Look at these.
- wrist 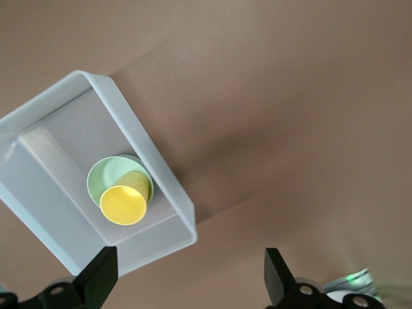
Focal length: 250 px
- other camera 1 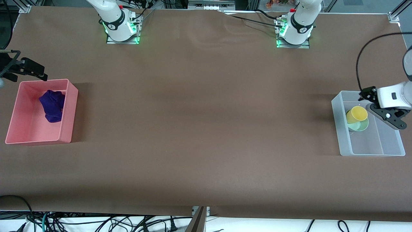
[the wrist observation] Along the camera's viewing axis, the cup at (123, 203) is 44.4 centimetres out.
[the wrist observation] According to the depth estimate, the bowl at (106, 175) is 50.2 centimetres from the camera.
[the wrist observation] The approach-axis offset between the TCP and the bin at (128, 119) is 25.4 centimetres.
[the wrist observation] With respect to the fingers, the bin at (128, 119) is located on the left.
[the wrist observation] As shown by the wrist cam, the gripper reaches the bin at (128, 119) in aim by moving up.
